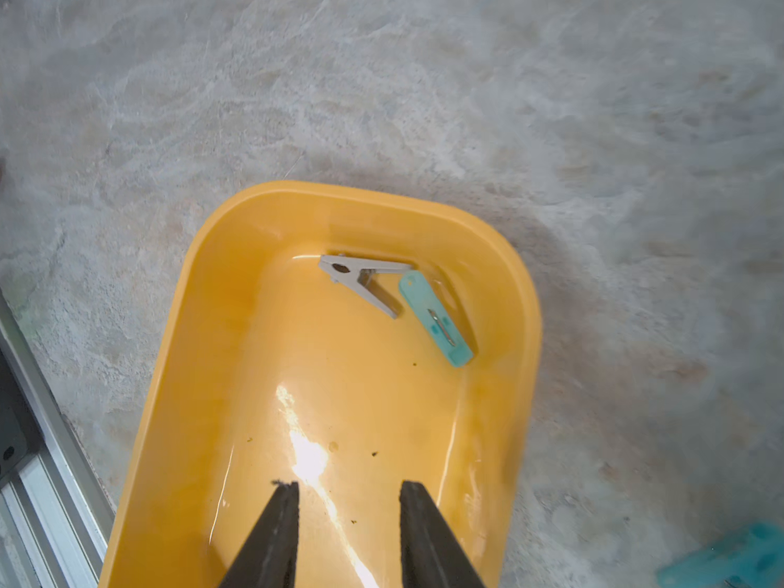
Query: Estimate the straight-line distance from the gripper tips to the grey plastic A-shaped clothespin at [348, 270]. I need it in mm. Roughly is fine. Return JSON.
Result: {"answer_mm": 134}
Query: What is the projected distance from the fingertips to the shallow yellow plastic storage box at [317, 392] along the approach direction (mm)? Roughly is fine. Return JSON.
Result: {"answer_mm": 104}
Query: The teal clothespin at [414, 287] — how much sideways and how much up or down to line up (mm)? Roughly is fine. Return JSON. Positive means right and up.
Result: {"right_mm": 35, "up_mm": 2}
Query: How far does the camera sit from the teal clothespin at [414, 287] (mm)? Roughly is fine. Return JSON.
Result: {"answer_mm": 200}
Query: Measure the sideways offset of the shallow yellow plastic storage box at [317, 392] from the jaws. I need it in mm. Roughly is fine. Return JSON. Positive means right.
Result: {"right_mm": -21}
